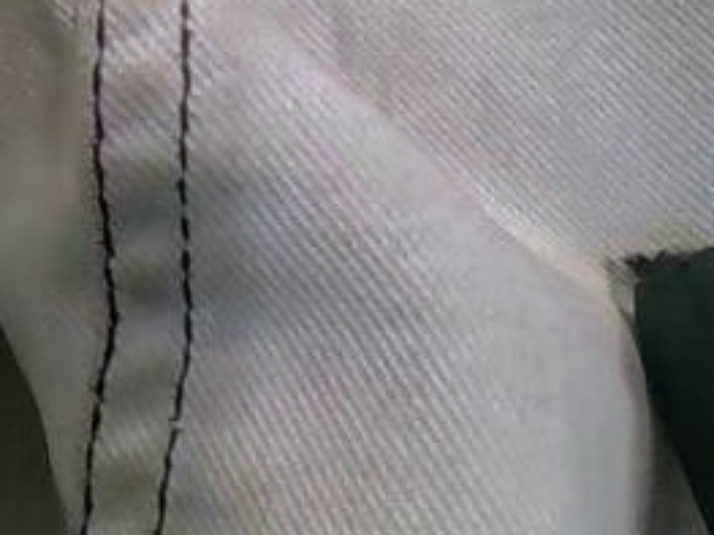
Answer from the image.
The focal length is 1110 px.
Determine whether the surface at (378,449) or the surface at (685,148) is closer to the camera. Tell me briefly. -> The surface at (378,449) is nearer.
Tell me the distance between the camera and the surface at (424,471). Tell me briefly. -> Around 0.077 m.
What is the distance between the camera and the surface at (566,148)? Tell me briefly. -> Roughly 0.102 m.
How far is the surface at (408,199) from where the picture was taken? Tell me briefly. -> The depth is 0.081 m.
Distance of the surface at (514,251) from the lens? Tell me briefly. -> 0.089 m or so.
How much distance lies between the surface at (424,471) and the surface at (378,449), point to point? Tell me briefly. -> Roughly 0.003 m in a straight line.
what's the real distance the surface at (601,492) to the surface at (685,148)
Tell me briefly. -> Best guess: 0.033 m.
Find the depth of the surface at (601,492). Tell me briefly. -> It's 0.087 m away.
